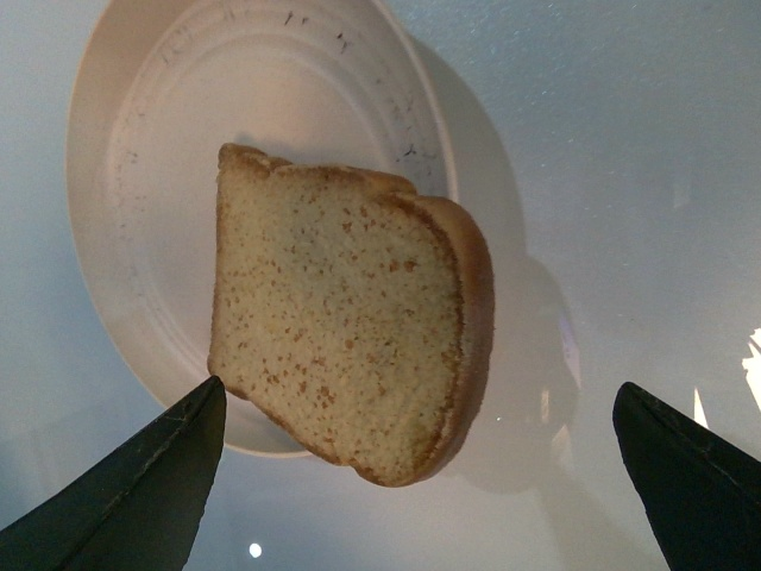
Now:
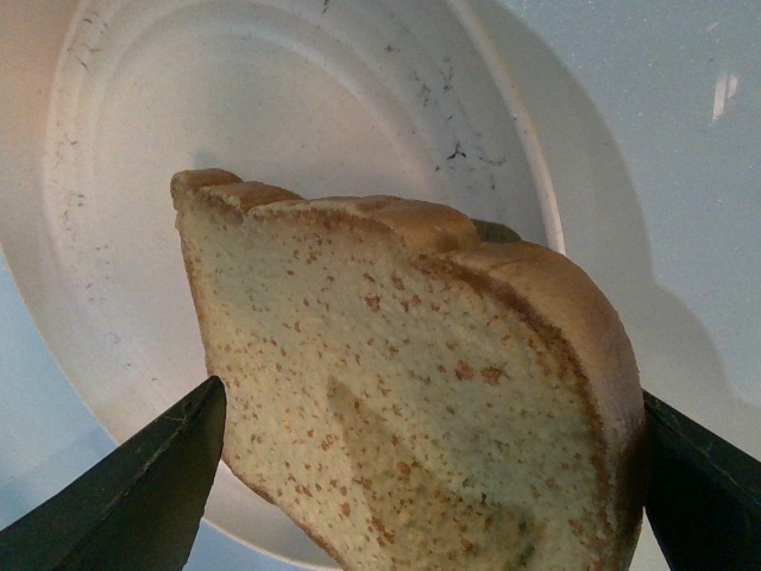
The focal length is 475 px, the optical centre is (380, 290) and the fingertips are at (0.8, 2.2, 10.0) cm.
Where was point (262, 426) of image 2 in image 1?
[250, 333]
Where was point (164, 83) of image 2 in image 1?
[223, 82]
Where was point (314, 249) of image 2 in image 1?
[315, 193]
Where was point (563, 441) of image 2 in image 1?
[442, 301]
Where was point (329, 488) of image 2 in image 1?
[294, 372]
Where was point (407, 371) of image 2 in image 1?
[361, 271]
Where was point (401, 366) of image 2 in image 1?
[357, 269]
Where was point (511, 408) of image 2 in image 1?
[417, 285]
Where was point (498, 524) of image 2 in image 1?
[402, 368]
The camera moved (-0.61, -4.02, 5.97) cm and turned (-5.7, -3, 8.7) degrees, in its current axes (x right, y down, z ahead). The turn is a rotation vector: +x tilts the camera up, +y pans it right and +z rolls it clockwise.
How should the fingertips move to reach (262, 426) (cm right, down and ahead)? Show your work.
Same point in image 1: (250, 333)
Lens distortion: small
Corrected for the turn = (250, 333) rotated by (5.7, 3, -8.7) degrees = (281, 302)
Disparity in y = 302 - 426 = -124 px
Pixels from centre = 302 - 290 = 12 px
Depth = (focal length * move down - pixels from centre * move ahead) / disparity = (475 * (-4.02) - 12 * 5.97) / (-124) = (-1909.5 - 71.64) / (-124) = -1981.14 / (-124) = 16.0 cm
Right of the camera = (x - centre x) * depth / focal length = (262 - 380) * 16.0 / 475 = -4.0 cm
Down from the camera = (y - centre y) * depth / focal length = (426 - 290) * 16.0 / 475 = 4.6 cm
From the fingertips = (right, down, depth) - fingertips = (-4.0, 4.6, 16.0) - (0.8, 2.2, 10.0) = (-4.8, 2.4, 6.0) cm
Between the fingers? no
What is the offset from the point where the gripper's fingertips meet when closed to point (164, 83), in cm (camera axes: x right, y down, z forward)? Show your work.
Same point in image 1: (223, 82)
Lens distortion: small
Corrected for the turn = (223, 82) rotated by (5.7, 3, -8.7) degrees = (209, 53)
Disparity in x = 209 - 164 = 45 px
Pixels from centre = 209 - 380 = -171 px
Depth = (focal length * move right - pixels from centre * move ahead) / disparity = (475 * (-0.61) - (-171) * 5.97) / 45 = (-289.75 - (-1020.87)) / 45 = 731.12 / 45 = 16.2 cm
Right of the camera = (x - centre x) * depth / focal length = (164 - 380) * 16.2 / 475 = -7.4 cm
Down from the camera = (y - centre y) * depth / focal length = (83 - 290) * 16.2 / 475 = -7.1 cm
From the fingertips = (right, down, depth) - fingertips = (-7.4, -7.1, 16.2) - (0.8, 2.2, 10.0) = (-8.2, -9.3, 6.2) cm
Between the fingers? no
